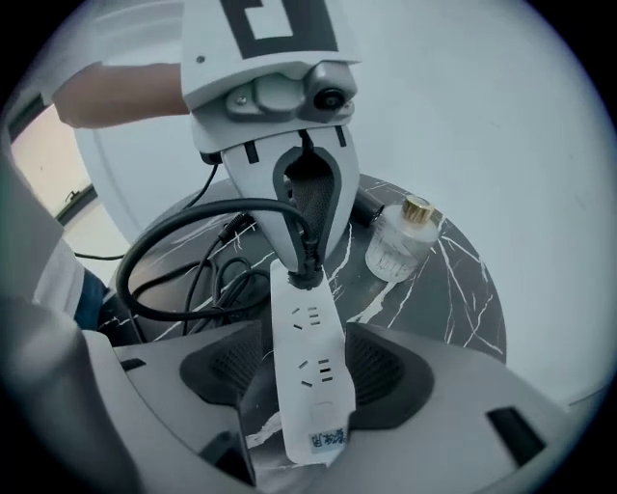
the black moulded plug at pixel (307, 279) distance from lens: 5.0 inches
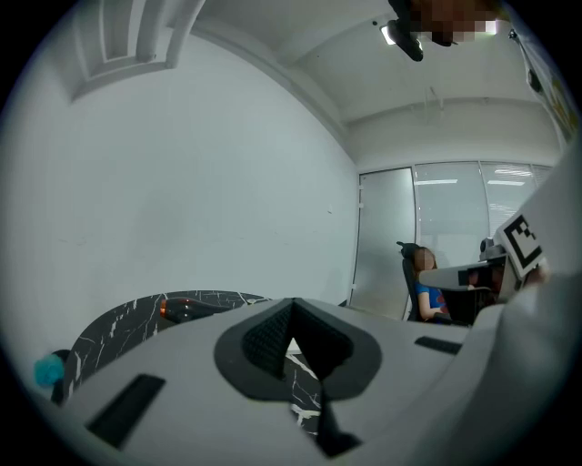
the hair dryer at pixel (181, 308) distance from lens: 12.6 inches
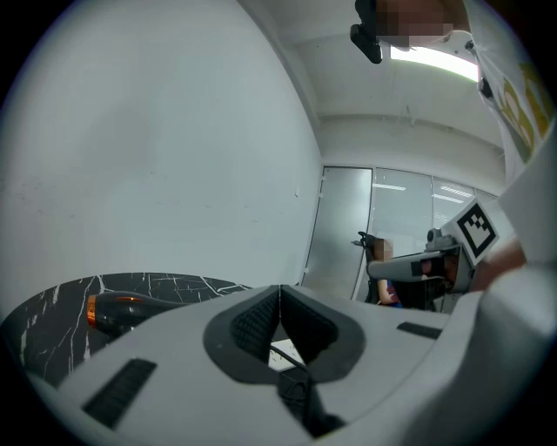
the surface at (244, 120) distance from lens: 26.5 inches
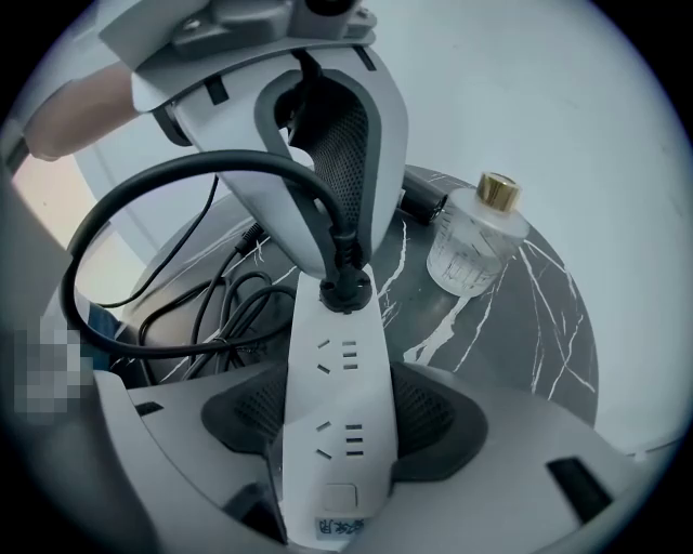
the black plug at pixel (344, 289) distance from lens: 3.6 inches
